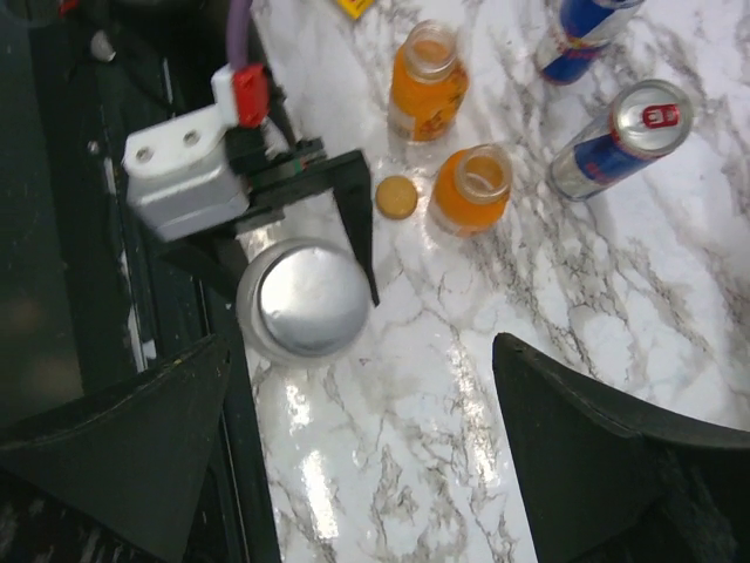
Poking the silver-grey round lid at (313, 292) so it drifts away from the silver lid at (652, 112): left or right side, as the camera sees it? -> Right
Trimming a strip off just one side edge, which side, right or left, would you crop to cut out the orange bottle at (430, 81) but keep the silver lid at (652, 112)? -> Left
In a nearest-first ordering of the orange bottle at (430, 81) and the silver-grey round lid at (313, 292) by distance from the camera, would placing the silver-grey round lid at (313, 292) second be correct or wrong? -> Wrong
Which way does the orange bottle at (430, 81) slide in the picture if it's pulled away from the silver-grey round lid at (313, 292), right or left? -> Right
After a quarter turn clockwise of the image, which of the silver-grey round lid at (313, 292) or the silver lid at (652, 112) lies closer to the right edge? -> The silver lid
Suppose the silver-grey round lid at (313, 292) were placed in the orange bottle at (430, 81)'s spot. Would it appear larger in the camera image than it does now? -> No
